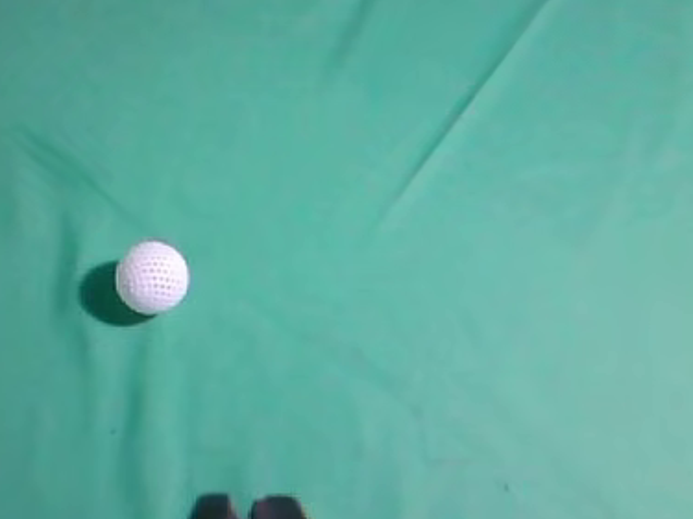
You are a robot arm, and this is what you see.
required jaw opening for the ball (m)	0.039
